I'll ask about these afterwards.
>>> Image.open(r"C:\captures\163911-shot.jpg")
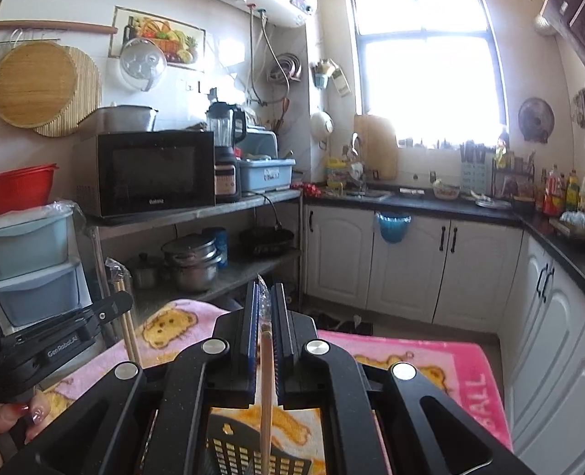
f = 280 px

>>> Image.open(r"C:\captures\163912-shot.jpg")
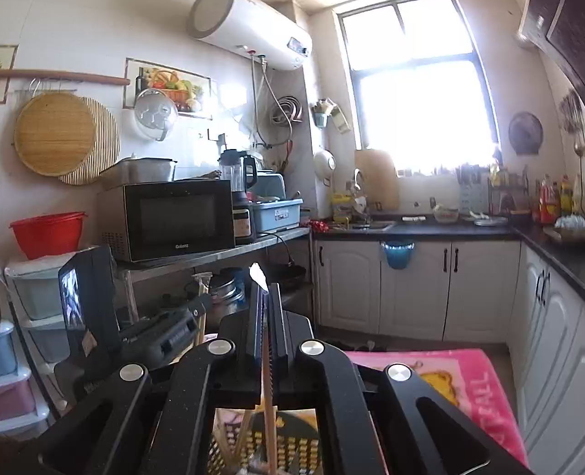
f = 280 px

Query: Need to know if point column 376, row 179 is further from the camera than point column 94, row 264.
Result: yes
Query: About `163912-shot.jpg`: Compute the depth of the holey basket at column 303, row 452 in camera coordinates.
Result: about 1.0 ft
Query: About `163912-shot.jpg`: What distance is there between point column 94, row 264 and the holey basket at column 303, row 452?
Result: about 1.1 ft
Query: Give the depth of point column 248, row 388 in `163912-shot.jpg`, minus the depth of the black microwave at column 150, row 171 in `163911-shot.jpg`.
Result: -2.3 ft
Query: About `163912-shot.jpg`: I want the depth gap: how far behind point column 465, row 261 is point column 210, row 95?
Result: about 0.7 ft
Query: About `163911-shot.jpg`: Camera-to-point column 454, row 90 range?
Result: about 5.1 ft
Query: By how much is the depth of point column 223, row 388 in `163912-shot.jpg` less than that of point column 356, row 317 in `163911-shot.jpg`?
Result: 5.0 ft
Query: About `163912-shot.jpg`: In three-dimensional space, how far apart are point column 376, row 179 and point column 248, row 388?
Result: about 6.8 ft
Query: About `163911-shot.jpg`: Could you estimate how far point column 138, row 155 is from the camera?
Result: about 2.4 ft
